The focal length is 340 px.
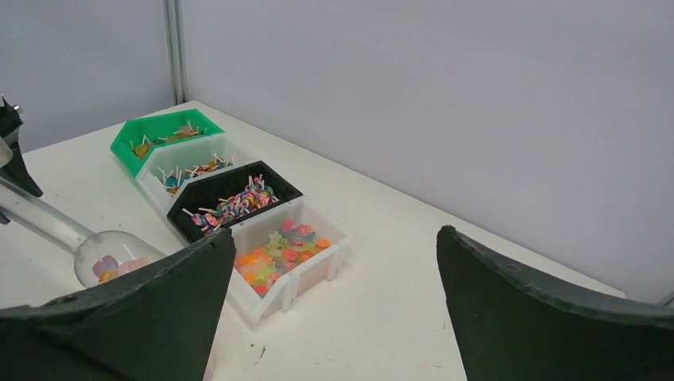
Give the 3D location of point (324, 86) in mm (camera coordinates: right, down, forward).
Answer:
(-28, -230, 739)

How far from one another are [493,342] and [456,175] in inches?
24.47

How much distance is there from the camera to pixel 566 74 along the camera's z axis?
1.698 feet

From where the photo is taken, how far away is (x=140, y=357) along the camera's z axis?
0.257 feet

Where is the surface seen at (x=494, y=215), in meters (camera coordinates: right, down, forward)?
(0.312, 0.043, 0.681)

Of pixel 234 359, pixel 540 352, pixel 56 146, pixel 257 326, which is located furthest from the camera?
pixel 56 146

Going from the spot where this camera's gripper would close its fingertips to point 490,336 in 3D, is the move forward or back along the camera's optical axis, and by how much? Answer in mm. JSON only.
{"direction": "back", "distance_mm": 52}

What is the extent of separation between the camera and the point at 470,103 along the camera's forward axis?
606 millimetres

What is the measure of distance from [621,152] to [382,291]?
42.9 cm

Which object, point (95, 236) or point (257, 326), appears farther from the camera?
point (257, 326)

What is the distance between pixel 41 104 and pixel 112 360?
86.3 cm

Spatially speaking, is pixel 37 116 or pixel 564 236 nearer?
pixel 564 236

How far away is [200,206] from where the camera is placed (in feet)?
1.876

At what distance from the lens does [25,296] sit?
0.430 meters

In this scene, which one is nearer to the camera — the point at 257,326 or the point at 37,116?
the point at 257,326

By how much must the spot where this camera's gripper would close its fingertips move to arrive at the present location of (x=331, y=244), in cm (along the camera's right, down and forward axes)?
(-0.9, 6.1, 38.7)

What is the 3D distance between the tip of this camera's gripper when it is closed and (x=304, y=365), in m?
0.337

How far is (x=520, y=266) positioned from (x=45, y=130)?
3.040ft

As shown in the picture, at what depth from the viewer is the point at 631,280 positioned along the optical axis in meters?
0.609

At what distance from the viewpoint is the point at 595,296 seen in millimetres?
75

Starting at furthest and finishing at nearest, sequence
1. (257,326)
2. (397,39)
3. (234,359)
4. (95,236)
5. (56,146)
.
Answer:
(56,146)
(397,39)
(257,326)
(234,359)
(95,236)

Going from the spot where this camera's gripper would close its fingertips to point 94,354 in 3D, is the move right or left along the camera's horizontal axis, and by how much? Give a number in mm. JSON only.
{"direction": "left", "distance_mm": 44}

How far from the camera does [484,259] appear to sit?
0.102m

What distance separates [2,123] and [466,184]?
661 mm

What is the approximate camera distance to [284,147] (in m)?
0.844

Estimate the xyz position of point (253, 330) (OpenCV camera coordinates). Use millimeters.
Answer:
(-110, 179, 447)

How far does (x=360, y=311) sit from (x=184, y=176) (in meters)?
0.403
